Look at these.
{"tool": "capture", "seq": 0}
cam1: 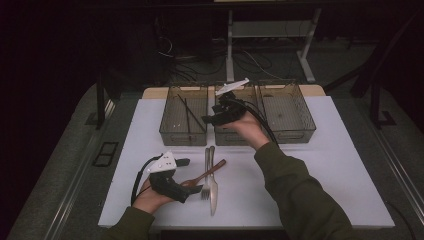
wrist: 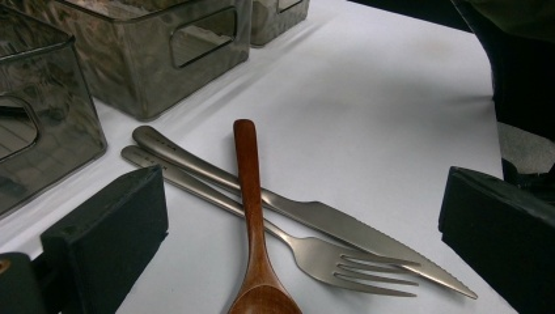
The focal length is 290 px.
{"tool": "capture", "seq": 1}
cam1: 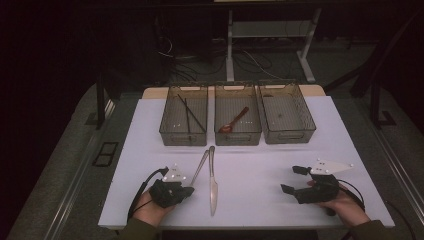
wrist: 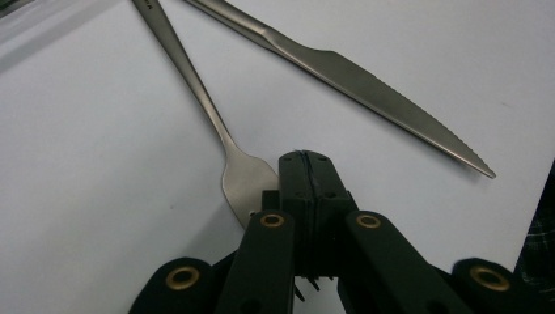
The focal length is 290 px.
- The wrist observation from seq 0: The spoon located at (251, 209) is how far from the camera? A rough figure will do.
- 0.16m
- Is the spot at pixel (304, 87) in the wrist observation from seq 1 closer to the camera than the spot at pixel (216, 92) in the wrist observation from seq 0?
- yep
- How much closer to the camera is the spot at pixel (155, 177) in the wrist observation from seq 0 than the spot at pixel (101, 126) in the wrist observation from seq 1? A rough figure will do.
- 0.05m
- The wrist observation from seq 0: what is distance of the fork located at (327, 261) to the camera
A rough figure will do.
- 0.16m
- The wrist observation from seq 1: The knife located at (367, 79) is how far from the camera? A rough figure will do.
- 0.14m
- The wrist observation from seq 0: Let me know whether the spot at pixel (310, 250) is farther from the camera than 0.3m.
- nope
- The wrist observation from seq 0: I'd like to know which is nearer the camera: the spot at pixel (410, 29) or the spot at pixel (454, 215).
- the spot at pixel (454, 215)
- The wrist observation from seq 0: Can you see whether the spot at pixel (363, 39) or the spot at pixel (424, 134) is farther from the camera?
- the spot at pixel (363, 39)
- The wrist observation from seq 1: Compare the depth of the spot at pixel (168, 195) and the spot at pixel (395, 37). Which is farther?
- the spot at pixel (395, 37)
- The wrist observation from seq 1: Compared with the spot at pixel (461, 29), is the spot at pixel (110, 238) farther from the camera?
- nope
